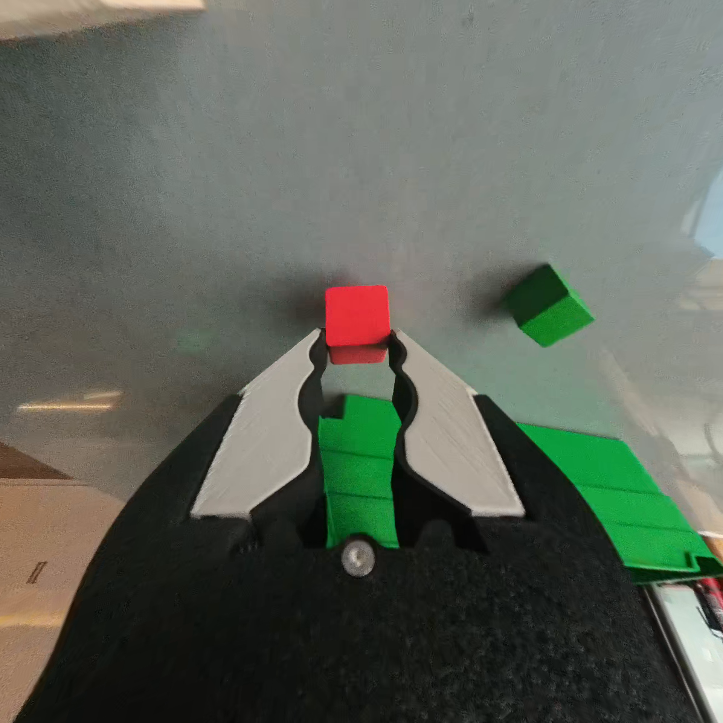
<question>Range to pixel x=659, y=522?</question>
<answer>The depth is 22.0 cm.</answer>
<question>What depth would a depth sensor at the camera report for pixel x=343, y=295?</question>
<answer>I'd estimate 13.8 cm.</answer>
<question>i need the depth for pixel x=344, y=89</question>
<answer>The depth is 10.1 cm.</answer>
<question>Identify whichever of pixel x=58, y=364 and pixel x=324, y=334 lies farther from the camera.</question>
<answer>That's pixel x=58, y=364.</answer>
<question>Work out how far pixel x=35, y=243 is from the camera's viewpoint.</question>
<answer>I'd say 14.4 cm.</answer>
